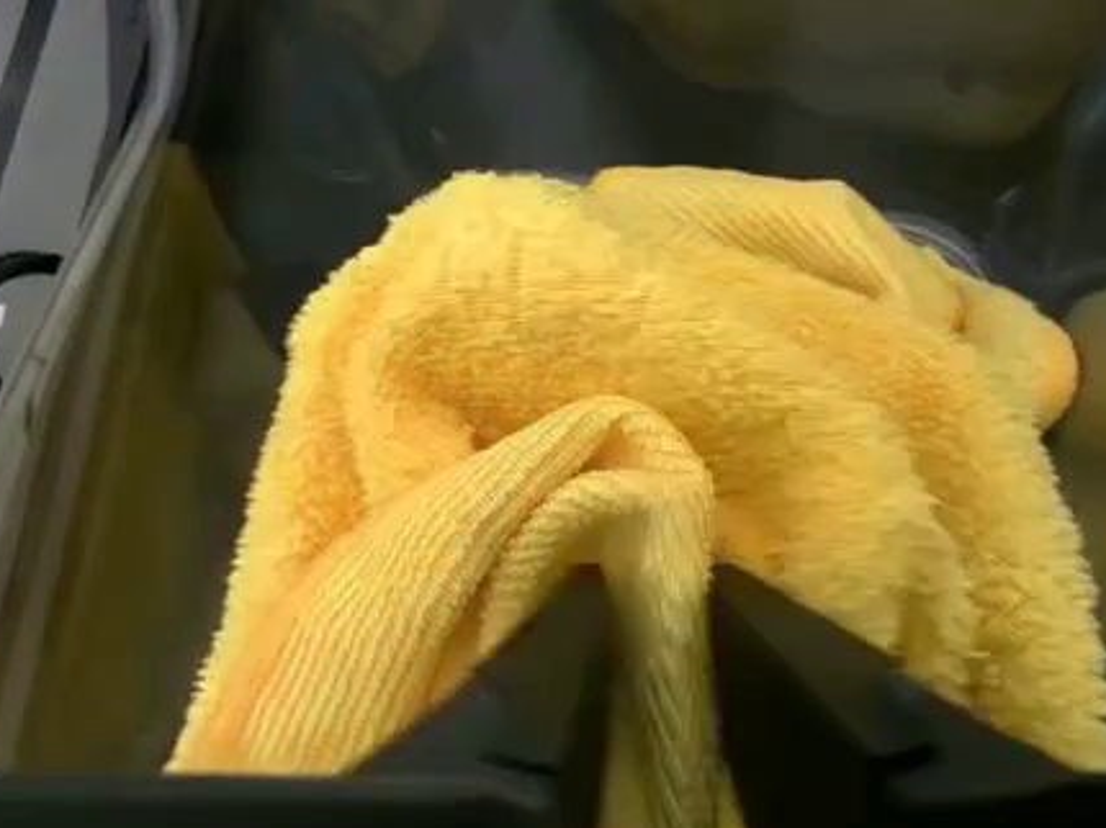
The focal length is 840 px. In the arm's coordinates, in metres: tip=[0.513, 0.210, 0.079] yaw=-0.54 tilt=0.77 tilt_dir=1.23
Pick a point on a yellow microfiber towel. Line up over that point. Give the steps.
Yellow microfiber towel: at (644, 374)
Spot straight below the gripper: (662, 616)
Gap right in the image ≈ 0.000 m
Gap up in the image ≈ 0.029 m
Image right, in the arm's axes = (cos(yaw), sin(yaw)) = (cos(-0.54), sin(-0.54)) = (0.858, -0.514)
Image up, in the arm's axes = (-sin(yaw), cos(yaw)) = (0.514, 0.858)
Move = gap right × image right + gap up × image up = 0.000 × (0.858, -0.514) + 0.029 × (0.514, 0.858) = (0.015, 0.025) m
Goal = tip + move = (0.513, 0.210) + (0.015, 0.025) = (0.528, 0.235) m
Length of the move = √(0.015² + 0.025²) = 0.029 m
Lined up before moving (within 0.02 m)? 0.029 ≥ 0.02, so no
